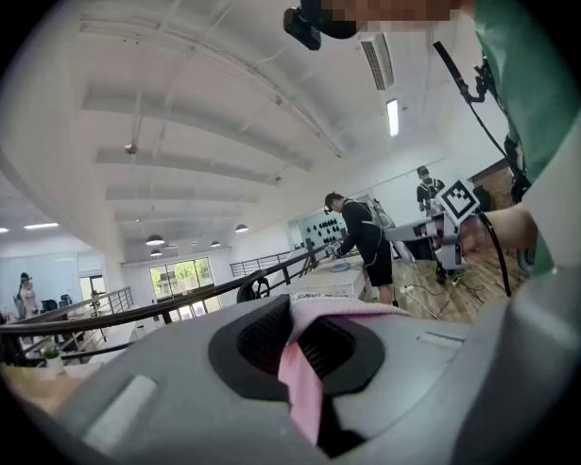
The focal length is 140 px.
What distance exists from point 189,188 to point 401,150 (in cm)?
668.0

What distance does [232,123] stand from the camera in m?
2.257

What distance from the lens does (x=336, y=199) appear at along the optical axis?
1.568m

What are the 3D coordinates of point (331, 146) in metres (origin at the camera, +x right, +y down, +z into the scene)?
(1.104, -2.311, 3.408)

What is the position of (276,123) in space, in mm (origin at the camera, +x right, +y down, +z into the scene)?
(-302, -2315, 2549)

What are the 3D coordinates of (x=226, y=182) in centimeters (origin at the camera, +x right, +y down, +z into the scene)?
(-221.6, -169.8, 449.4)

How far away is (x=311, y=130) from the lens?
8.923 feet

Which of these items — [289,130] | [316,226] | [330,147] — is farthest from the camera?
[316,226]

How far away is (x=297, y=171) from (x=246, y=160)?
2.017 meters

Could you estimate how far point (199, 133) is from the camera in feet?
7.475

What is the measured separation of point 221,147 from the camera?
2.934 m

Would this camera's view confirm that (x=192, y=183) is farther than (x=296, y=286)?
Yes

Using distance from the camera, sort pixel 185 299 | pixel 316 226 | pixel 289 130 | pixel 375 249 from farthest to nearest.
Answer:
1. pixel 316 226
2. pixel 289 130
3. pixel 375 249
4. pixel 185 299

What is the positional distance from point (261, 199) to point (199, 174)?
306.1 cm

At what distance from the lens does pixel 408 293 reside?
1.857 metres

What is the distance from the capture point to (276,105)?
6.837 ft

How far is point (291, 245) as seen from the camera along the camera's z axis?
5.976 m

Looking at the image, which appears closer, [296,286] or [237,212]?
[296,286]

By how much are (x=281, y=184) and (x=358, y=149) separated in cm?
313.4

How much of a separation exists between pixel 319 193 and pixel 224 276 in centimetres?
632.4

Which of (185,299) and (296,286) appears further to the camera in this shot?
(296,286)

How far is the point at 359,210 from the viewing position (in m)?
1.396

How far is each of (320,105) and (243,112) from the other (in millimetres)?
1504
